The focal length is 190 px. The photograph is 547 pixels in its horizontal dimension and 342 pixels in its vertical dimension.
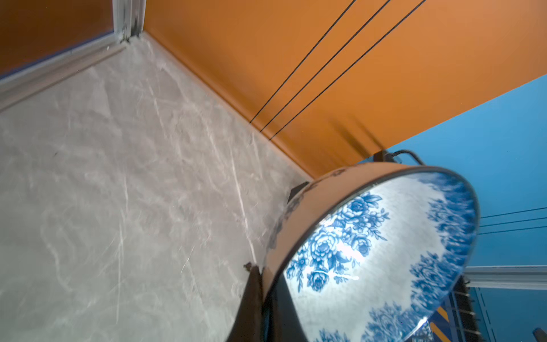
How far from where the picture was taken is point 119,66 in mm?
371

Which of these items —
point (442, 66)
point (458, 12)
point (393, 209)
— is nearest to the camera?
point (393, 209)

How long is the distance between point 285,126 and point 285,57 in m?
0.162

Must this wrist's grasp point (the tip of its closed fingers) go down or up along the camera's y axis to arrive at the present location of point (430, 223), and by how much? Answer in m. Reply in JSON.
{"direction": "up", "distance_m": 0.019}

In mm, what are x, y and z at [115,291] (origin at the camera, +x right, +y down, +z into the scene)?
(-204, 157, 259)

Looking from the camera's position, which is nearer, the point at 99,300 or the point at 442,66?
the point at 99,300

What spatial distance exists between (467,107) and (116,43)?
2.278 feet

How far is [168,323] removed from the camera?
0.910 ft

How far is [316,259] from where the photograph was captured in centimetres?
12.7

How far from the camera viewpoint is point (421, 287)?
125 millimetres

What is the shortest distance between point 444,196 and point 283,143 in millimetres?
462

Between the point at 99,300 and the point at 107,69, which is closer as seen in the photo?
the point at 99,300

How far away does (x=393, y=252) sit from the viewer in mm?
130

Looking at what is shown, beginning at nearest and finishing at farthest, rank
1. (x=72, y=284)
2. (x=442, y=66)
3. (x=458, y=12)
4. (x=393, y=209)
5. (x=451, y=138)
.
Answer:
1. (x=393, y=209)
2. (x=72, y=284)
3. (x=458, y=12)
4. (x=442, y=66)
5. (x=451, y=138)

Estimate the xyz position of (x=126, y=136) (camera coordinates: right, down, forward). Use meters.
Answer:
(-0.245, -0.051, 0.334)

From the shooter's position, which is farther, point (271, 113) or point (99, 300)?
point (271, 113)

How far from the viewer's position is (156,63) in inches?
16.53

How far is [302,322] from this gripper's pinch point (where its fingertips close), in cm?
5.0

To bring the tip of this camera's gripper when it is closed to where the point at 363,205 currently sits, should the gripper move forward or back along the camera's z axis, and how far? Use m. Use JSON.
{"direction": "forward", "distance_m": 0.027}

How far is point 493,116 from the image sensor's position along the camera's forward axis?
344 mm

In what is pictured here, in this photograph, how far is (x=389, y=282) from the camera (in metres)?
0.131

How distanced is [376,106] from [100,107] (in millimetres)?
519

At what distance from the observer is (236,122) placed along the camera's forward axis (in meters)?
0.487

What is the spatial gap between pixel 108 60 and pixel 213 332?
1.607 feet

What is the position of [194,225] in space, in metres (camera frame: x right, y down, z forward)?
(-0.130, 0.096, 0.345)

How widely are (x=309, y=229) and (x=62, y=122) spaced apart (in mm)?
405

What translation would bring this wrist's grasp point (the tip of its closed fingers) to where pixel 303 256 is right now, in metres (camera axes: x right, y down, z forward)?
(0.025, 0.003, 0.030)
